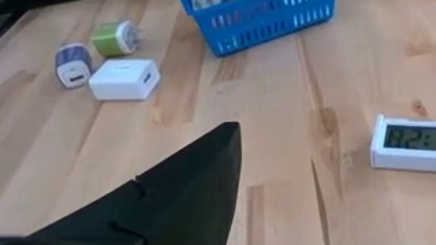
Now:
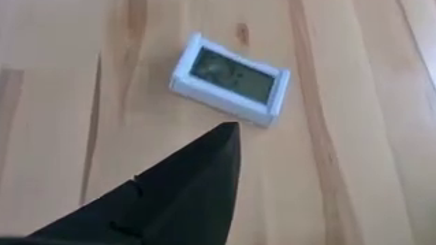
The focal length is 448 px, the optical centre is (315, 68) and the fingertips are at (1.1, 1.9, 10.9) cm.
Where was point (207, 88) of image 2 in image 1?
[403, 153]
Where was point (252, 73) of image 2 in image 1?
out of view
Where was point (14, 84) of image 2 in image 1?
[258, 194]
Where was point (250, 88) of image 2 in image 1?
out of view
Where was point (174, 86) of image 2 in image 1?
[375, 162]
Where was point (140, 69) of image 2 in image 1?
[344, 159]
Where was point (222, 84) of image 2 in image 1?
[414, 147]
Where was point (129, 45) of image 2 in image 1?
[330, 146]
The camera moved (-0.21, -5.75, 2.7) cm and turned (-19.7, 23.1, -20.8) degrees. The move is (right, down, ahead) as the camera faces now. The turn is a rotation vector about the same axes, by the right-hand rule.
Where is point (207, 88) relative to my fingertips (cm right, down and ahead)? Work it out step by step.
Match in image 1: (403, 153)
Lens distortion: small
With the camera's turn undone = (403, 153) rotated by (19.7, -23.1, 20.8) degrees = (214, -9)
Disparity in y = -9 - 88 = -97 px
Pixels from centre = -9 - 68 = -77 px
Depth = (focal length * move down - pixels from centre * move ahead) / disparity = (448 * (-5.75) - (-77) * 2.7) / (-97) = (-2576 - (-207.9)) / (-97) = -2368.1 / (-97) = 24.4 cm
Right of the camera = (x - centre x) * depth / focal length = (207 - 315) * 24.4 / 448 = -5.9 cm
Down from the camera = (y - centre y) * depth / focal length = (88 - 68) * 24.4 / 448 = 1.1 cm
From the fingertips = (right, down, depth) - fingertips = (-5.9, 1.1, 24.4) - (1.1, 1.9, 10.9) = (-7.0, -0.8, 13.5) cm
Is that point where the fingertips would close? no
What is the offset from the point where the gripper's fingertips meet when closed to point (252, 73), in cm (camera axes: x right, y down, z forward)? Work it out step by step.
Match in image 1: out of view, so can't triangulate
Estimated depth ~ 26.3 cm
Right of the camera = (x - centre x) * depth / focal length = (252 - 315) * 26.3 / 448 = -3.7 cm
Down from the camera = (y - centre y) * depth / focal length = (73 - 68) * 26.3 / 448 = 0.3 cm
From the fingertips = (right, down, depth) - fingertips = (-3.7, 0.3, 26.3) - (1.1, 1.9, 10.9) = (-4.8, -1.6, 15.4) cm
Is that point where the fingertips would close? no
